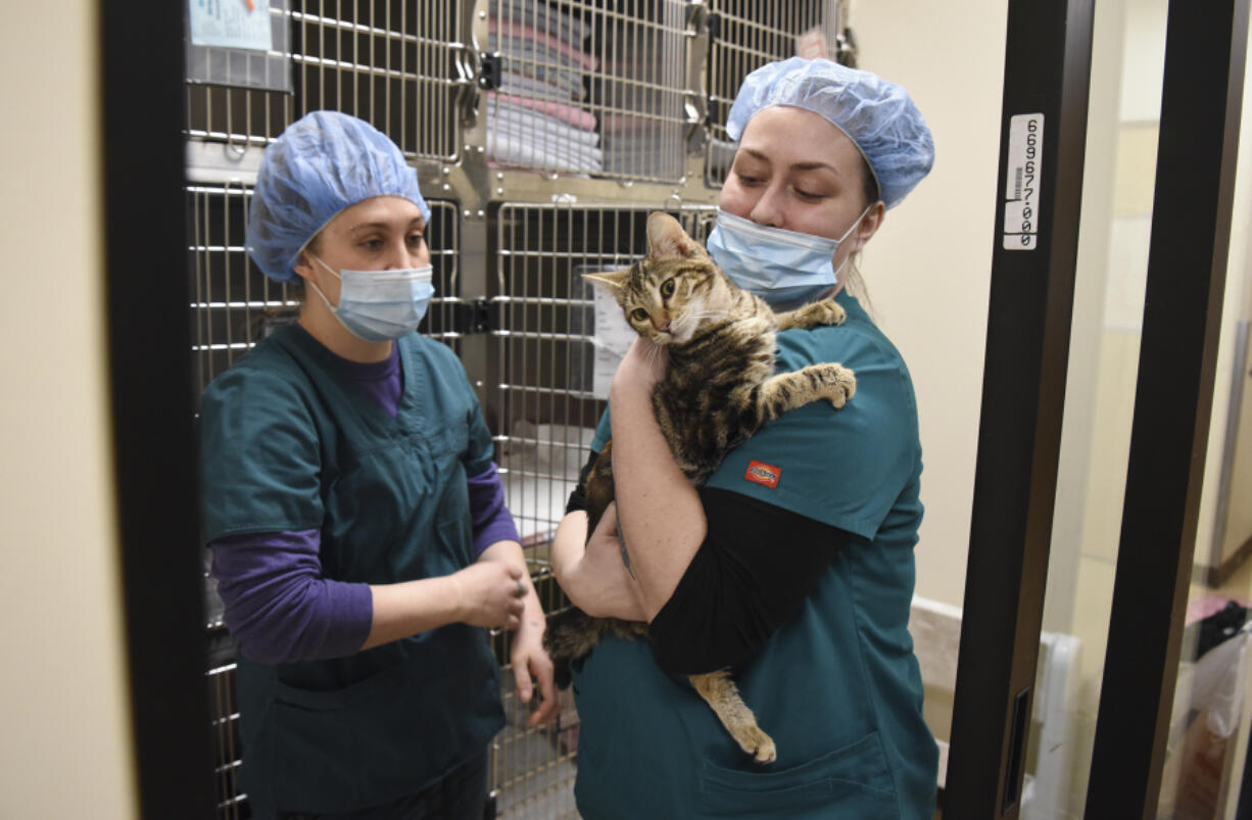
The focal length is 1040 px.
- Between the folded towel at [542, 154] and the brown tabby cat at [702, 412], which is at greater depth?
= folded towel
- How far away from the viewer does the blue surgical cap at [849, 114] sit? Give it in mm. A rough figure will do. Digits only.
= 1058
